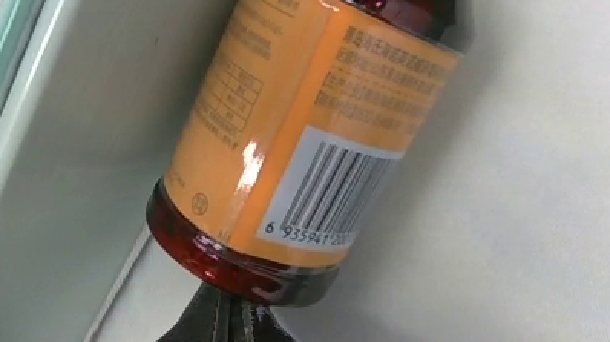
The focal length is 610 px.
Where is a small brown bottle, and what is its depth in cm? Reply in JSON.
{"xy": [345, 39], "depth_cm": 9.9}
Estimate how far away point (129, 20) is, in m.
0.098
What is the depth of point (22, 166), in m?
0.099
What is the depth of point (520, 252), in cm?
13.5
